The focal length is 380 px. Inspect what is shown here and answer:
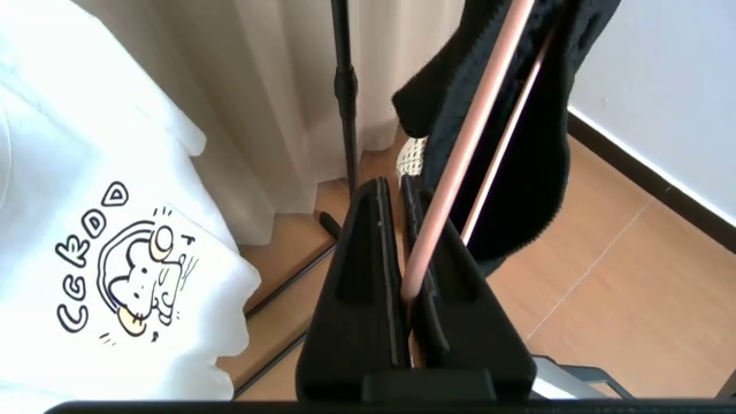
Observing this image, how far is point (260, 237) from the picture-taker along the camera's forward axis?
3.814ft

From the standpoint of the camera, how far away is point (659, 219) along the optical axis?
134.6 centimetres

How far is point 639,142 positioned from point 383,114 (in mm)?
923

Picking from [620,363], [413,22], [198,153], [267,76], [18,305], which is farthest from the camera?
[620,363]

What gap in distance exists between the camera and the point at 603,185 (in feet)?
4.638

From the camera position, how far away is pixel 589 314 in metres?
1.204

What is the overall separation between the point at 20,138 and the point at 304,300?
94.2cm

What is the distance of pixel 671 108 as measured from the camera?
3.877 ft

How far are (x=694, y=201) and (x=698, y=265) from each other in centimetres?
21.6

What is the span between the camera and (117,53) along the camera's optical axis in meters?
0.432

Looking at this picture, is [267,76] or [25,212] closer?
[25,212]

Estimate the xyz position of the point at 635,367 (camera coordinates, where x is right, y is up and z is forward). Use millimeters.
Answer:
(814, -487, 1128)

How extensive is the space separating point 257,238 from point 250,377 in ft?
1.340

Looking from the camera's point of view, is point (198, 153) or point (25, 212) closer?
point (25, 212)

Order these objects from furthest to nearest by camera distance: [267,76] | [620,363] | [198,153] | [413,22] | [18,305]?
[620,363]
[413,22]
[267,76]
[198,153]
[18,305]

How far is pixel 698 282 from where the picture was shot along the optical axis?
1.244 meters

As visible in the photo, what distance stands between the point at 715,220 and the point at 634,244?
0.264m

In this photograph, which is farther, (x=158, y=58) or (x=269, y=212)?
(x=269, y=212)

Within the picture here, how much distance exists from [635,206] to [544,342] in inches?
24.95

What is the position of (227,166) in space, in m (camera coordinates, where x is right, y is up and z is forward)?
(-0.328, 0.095, 0.898)

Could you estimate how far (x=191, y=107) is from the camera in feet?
2.418

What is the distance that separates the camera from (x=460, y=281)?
0.094 m

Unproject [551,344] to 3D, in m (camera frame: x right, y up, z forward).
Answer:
(0.577, -0.429, 1.165)
